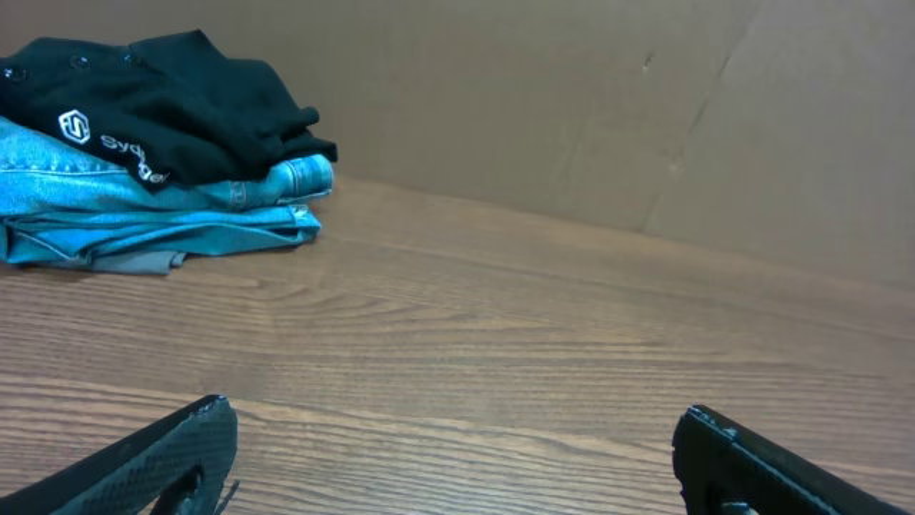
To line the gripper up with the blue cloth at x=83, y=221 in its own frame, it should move 0.259 meters left and 0.044 meters down.
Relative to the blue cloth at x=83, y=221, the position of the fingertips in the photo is lower.
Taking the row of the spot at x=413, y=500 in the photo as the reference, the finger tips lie above it.
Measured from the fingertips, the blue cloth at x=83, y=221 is 0.346 meters away.
